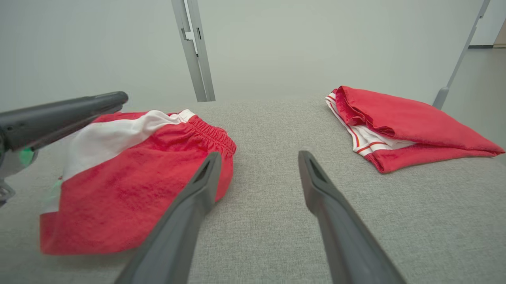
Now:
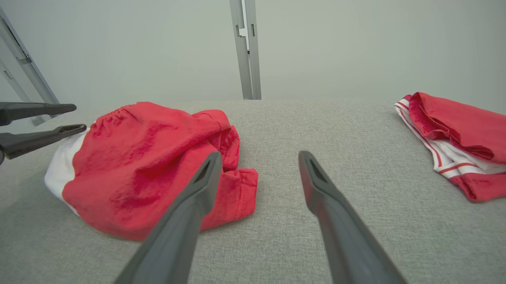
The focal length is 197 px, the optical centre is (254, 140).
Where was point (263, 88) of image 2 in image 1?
[215, 88]
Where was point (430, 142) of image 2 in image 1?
[352, 128]
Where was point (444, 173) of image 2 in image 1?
[360, 152]
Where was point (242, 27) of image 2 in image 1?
[188, 30]
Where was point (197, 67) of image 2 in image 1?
[145, 72]
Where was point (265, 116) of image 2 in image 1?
[211, 116]
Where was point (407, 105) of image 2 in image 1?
[334, 97]
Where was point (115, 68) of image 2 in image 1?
[52, 77]
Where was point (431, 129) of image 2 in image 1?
[351, 116]
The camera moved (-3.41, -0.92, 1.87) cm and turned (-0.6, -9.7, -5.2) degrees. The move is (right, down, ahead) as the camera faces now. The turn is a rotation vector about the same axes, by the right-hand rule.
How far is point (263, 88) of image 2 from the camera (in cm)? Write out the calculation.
Match in image 1: (215, 88)
Lens distortion: small
Without the rotation = (215, 88) rotated by (0.6, 9.7, 5.2) degrees = (254, 85)
Disparity in x = 254 - 263 = -9 px, too small to triangulate
Depth ~ 75.2 cm
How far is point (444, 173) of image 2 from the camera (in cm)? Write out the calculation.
Match in image 1: (360, 152)
Lens distortion: too large to triangulate
Depth ~ 21.8 cm
